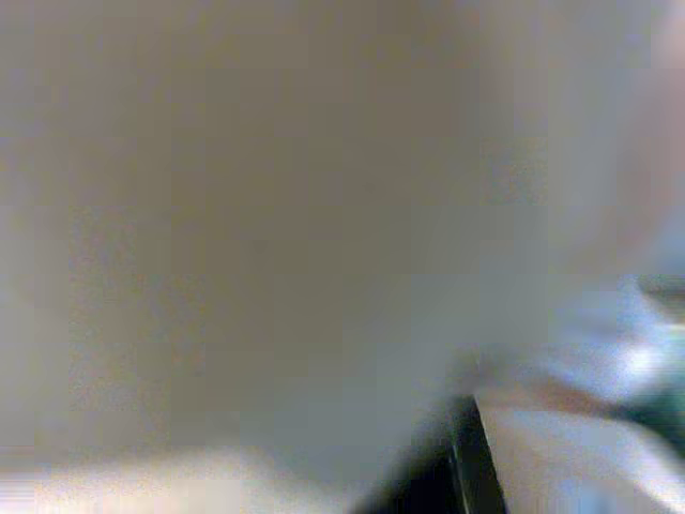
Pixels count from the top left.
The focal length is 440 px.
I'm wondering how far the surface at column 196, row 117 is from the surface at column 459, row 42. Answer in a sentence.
The 3D distance between the surface at column 459, row 42 and the surface at column 196, row 117 comes to 6.0 cm.
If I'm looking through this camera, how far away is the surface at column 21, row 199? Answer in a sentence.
Judging by eye, the surface at column 21, row 199 is 8.7 cm from the camera.
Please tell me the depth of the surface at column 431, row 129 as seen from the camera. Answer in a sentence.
The surface at column 431, row 129 is at a depth of 9.8 cm.
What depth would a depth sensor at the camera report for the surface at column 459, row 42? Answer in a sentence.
Measured from the camera, the surface at column 459, row 42 is 9.8 cm away.
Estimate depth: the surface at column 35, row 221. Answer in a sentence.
The camera sees the surface at column 35, row 221 at a depth of 8.8 cm.
